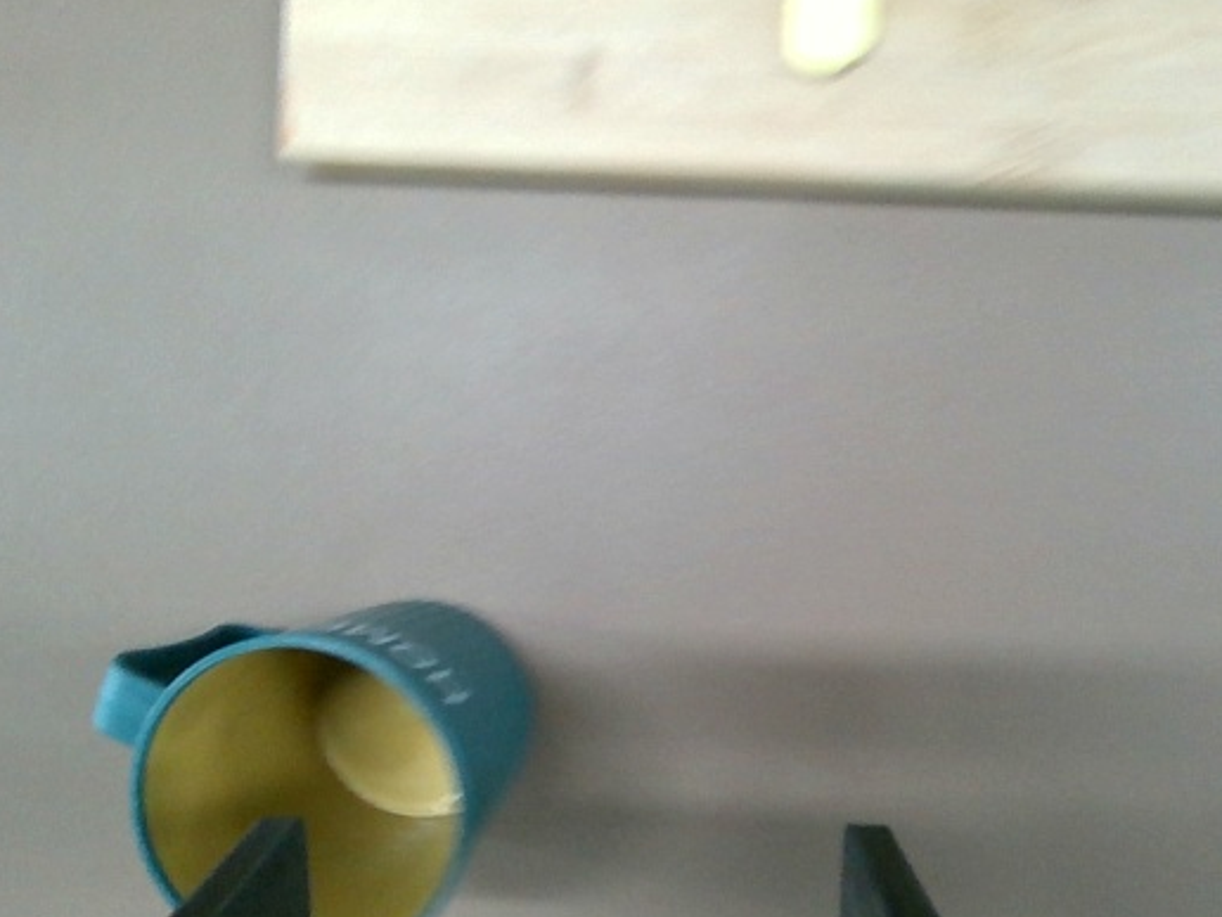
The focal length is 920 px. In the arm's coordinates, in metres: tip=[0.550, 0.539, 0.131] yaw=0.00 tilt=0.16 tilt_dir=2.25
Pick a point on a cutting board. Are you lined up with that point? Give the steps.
Cutting board: pixel (1069, 69)
Where the gripper would land: (651, 693)
Gap right in the picture ≈ 0.135 m
Gap up in the picture ≈ 0.195 m
Picture right, in the arm's axes = (cos(yaw), sin(yaw)) = (cos(0.00), sin(0.00)) = (1.000, 0.000)
Picture up, in the arm's axes = (-sin(yaw), cos(yaw)) = (0.000, 1.000)
Move = gap right · picture right + gap up · picture up = 0.135 · (1.000, 0.000) + 0.195 · (0.000, 1.000) = (0.135, 0.195) m
New position = tip + move = (0.550, 0.539) + (0.135, 0.195) = (0.685, 0.734) m
Length of the move = √(0.135² + 0.195²) = 0.237 m
Lined up (within 0.02 m)? 0.237 ≥ 0.02, so no
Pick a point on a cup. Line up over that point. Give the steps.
Cup: pixel (372, 726)
Where the gripper would land: (651, 693)
Gap right in the picture ≈ -0.093 m
Gap up in the picture ≈ -0.010 m
Picture right, in the arm's axes = (cos(yaw), sin(yaw)) = (cos(0.00), sin(0.00)) = (1.000, 0.000)
Picture up, in the arm's axes = (-sin(yaw), cos(yaw)) = (0.000, 1.000)
Move = gap right · picture right + gap up · picture up = -0.093 · (1.000, 0.000) + (-0.010) · (0.000, 1.000) = (-0.093, -0.010) m
New position = tip + move = (0.550, 0.539) + (-0.093, -0.010) = (0.457, 0.529) m
Length of the move = √((-0.093)² + (-0.010)²) = 0.094 m
Lined up before the move (within 0.02 m)? 0.094 ≥ 0.02, so no
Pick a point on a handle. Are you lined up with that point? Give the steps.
Handle: pixel (143, 674)
Where the gripper would land: (651, 693)
Gap right in the picture ≈ -0.149 m
Gap up in the picture ≈ 0.014 m
Picture right, in the arm's axes = (cos(yaw), sin(yaw)) = (cos(0.00), sin(0.00)) = (1.000, 0.000)
Picture up, in the arm's axes = (-sin(yaw), cos(yaw)) = (0.000, 1.000)
Move = gap right · picture right + gap up · picture up = -0.149 · (1.000, 0.000) + 0.014 · (0.000, 1.000) = (-0.149, 0.014) m
New position = tip + move = (0.550, 0.539) + (-0.149, 0.014) = (0.401, 0.553) m
Length of the move = √((-0.149)² + 0.014²) = 0.150 m
Lined up (within 0.02 m)? 0.150 ≥ 0.02, so no
